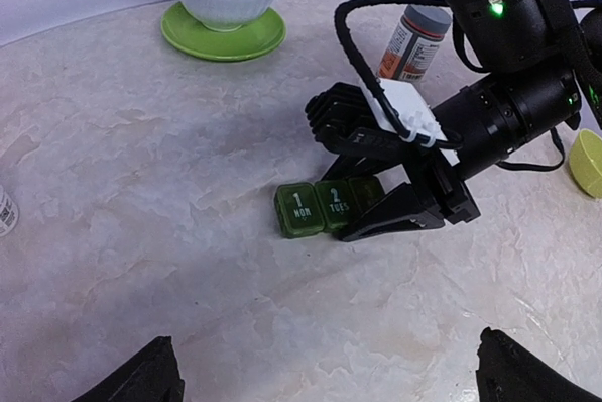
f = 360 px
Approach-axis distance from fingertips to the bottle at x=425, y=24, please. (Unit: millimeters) 309 millimetres
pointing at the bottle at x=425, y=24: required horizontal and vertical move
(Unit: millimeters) 105 millimetres to the right; 85 millimetres up
